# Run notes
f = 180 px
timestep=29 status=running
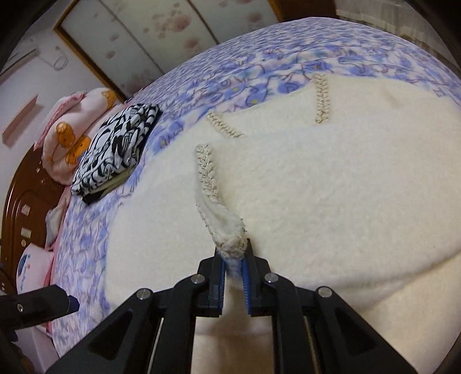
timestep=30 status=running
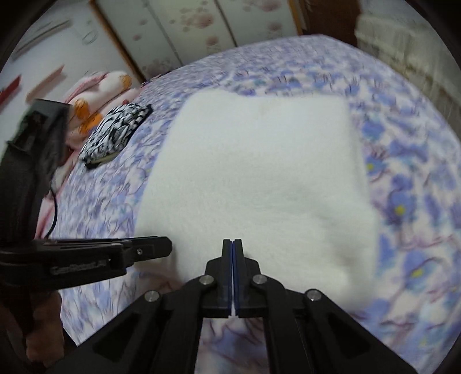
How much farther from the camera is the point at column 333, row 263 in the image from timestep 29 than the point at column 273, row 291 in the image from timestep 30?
3.5 cm

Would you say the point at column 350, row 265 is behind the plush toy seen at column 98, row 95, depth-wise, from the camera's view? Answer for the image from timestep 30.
Nope

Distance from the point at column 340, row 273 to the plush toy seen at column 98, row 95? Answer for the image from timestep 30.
145.0 cm

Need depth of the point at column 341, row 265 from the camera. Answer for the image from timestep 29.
10.0 cm

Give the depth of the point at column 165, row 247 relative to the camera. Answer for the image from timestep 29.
17.6 cm

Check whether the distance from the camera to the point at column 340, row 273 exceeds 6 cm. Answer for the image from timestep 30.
Yep

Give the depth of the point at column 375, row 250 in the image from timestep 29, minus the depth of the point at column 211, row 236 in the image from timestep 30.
-7.2 cm

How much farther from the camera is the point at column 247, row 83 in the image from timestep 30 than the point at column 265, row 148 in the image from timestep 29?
22.1 cm

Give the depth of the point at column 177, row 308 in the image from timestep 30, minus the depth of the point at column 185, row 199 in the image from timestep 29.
-13.7 cm

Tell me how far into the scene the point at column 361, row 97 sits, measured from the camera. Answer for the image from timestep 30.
25.1 cm

